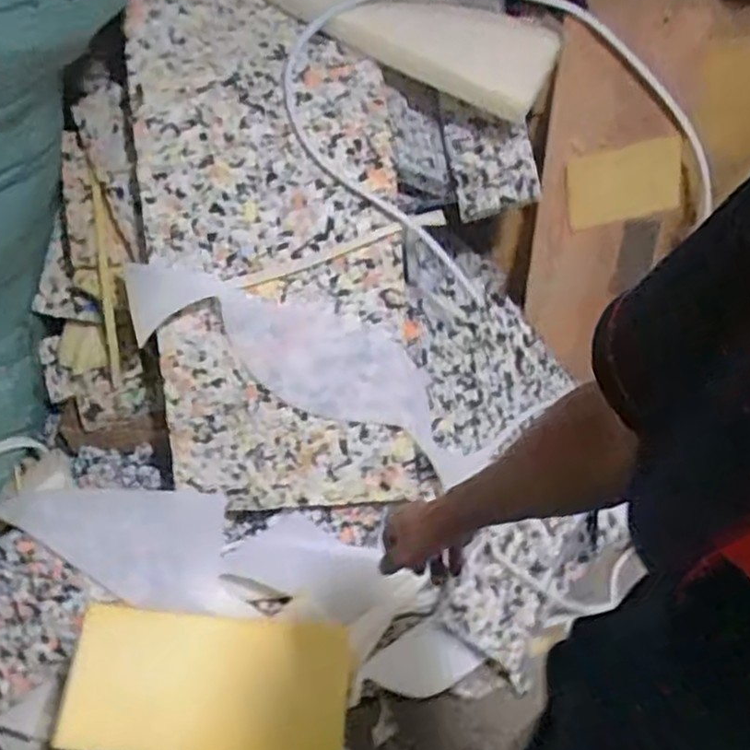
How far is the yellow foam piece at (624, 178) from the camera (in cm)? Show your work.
Endpoints: (566, 194), (683, 172)
Actual size ≈ 23.0 cm
Apparent size = sqrt((683 - 566)^2 + (194 - 172)^2) = 119 px
Focal length ≈ 720 px
Depth = focal length * actual size / apparent size = 720 * 23.0 / 119 = 139.2 cm
